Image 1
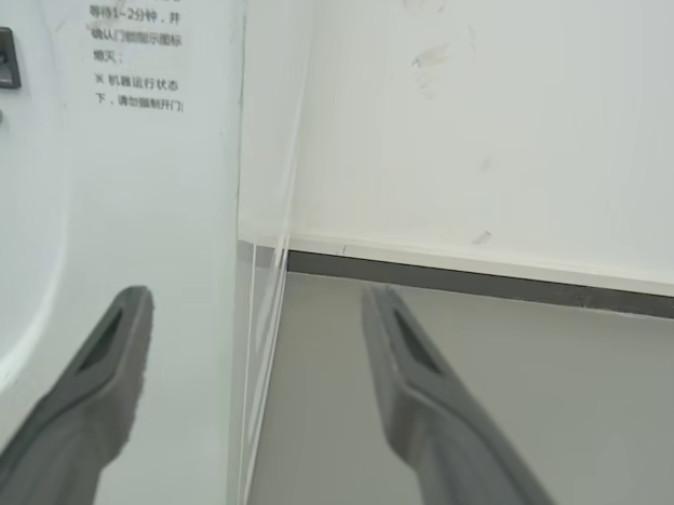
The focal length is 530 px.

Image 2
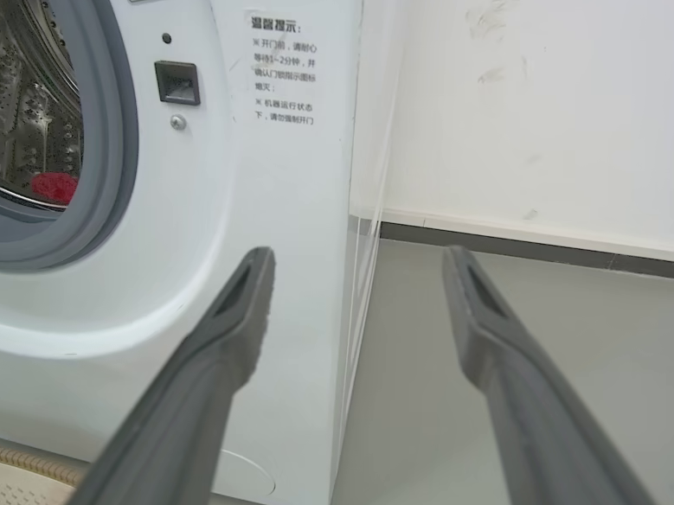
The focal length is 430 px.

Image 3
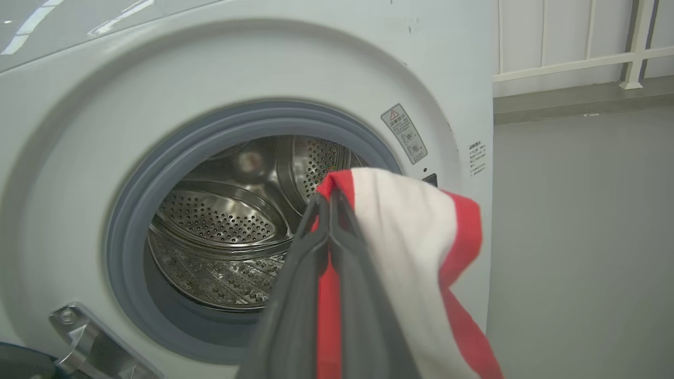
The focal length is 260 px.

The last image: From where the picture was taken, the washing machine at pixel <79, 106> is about 18 cm away.
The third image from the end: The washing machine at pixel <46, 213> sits 21 cm from the camera.
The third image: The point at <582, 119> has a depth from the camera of 128 cm.
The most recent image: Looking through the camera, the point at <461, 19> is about 26 cm away.
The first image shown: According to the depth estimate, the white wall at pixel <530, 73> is 76 cm from the camera.
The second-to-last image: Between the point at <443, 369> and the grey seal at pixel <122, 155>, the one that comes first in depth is the grey seal at pixel <122, 155>.
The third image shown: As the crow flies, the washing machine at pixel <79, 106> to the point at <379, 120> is 26 cm.
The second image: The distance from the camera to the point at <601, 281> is 86 cm.
